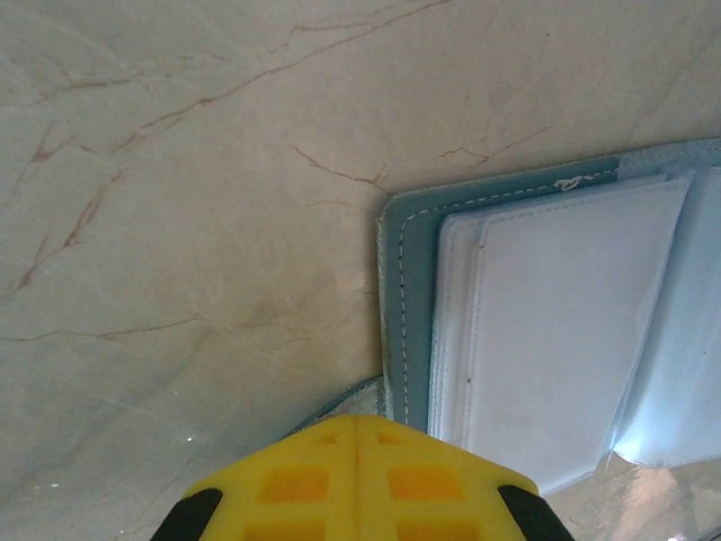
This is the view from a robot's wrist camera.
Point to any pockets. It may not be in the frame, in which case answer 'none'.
[563, 327]
